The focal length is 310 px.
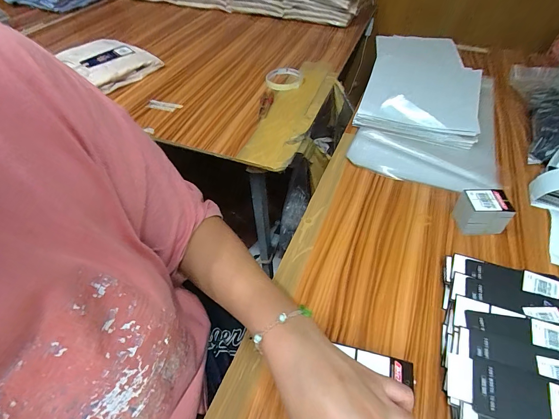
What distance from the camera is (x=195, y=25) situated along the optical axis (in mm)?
1119

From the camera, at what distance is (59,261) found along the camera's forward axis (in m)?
0.178

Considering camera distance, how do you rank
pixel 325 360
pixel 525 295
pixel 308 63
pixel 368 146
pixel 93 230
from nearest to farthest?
1. pixel 93 230
2. pixel 325 360
3. pixel 525 295
4. pixel 368 146
5. pixel 308 63

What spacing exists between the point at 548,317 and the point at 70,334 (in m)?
0.421

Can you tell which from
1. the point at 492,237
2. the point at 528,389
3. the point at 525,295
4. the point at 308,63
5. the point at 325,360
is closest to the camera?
the point at 325,360

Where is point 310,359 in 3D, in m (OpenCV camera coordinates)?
(0.024, 0.114, 0.231)

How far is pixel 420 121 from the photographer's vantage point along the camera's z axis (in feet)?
1.759

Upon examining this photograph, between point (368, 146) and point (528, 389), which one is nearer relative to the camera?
point (528, 389)

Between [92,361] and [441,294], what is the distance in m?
0.352

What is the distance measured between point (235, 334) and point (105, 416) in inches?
9.32

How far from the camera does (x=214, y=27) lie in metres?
1.088

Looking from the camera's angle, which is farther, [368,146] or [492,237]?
[368,146]

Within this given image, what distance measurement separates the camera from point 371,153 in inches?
22.48

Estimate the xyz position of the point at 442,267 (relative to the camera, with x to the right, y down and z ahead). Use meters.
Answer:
(0.203, 0.073, 0.381)

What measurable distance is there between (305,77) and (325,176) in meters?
0.345

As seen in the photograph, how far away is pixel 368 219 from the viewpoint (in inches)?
17.30

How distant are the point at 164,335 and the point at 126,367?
0.121 ft

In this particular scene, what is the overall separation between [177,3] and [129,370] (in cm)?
124.8

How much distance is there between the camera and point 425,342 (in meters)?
0.323

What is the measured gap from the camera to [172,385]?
0.929 feet

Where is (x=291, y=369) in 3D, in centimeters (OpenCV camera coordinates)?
(0.9, 12.0, 23.0)

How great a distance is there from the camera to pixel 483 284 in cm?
34.0

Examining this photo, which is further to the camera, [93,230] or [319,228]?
[319,228]
